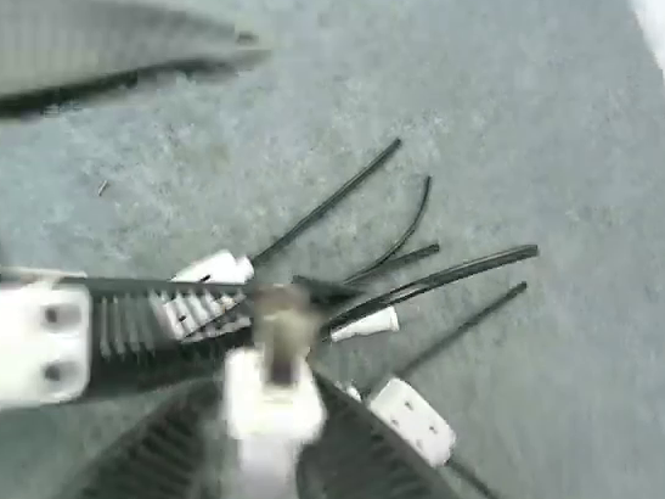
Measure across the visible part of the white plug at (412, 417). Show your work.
Real size ≈ 5.2 cm
Edges: (381, 389), (450, 452)
Apparent size = √((450 - 381)² + (452 - 389)²) = 93 px
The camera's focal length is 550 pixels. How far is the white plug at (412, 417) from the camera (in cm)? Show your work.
Distance from the camera = focal length × real size / apparent size = 550 × 5.2 / 93 = 30.8 cm
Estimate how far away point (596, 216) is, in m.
0.376
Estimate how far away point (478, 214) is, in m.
0.356
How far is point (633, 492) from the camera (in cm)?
35.7
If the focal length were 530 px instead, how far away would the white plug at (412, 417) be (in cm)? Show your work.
Distance from the camera = focal length × real size / apparent size = 530 × 5.2 / 93 = 29.6 cm
